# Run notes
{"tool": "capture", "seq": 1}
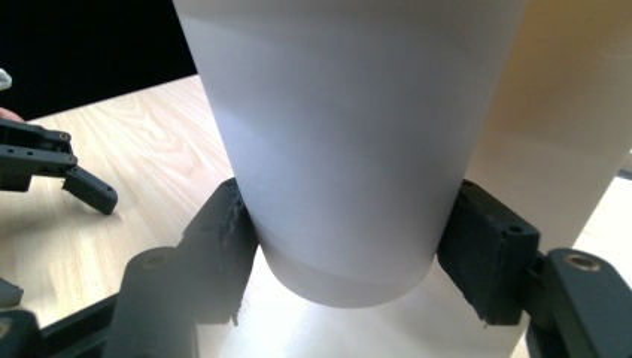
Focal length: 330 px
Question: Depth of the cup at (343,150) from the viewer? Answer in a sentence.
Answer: That's 5.5 cm.

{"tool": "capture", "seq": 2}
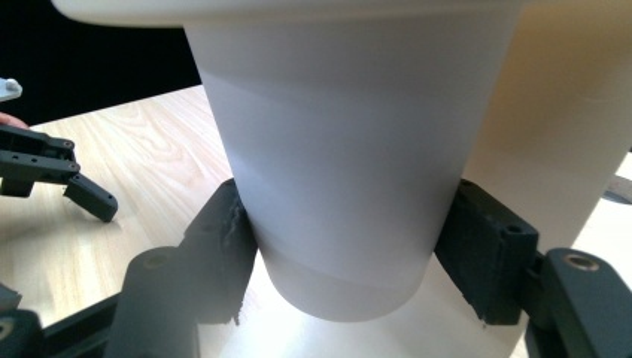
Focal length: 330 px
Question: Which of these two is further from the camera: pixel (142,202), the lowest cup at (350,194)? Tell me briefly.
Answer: Pixel (142,202).

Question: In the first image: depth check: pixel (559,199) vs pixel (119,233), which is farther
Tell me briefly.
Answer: Looks like pixel (119,233).

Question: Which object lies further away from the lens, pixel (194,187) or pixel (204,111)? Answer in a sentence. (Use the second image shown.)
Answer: Pixel (204,111) lies farther out.

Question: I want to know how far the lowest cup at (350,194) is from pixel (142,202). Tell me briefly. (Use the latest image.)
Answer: Approximately 28.3 cm.

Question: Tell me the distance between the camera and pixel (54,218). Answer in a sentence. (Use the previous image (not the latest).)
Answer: It's 26.2 cm away.

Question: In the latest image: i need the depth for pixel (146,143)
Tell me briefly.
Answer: Close to 39.3 cm.

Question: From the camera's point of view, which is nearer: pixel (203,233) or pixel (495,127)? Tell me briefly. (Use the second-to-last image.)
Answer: Closer: pixel (203,233)

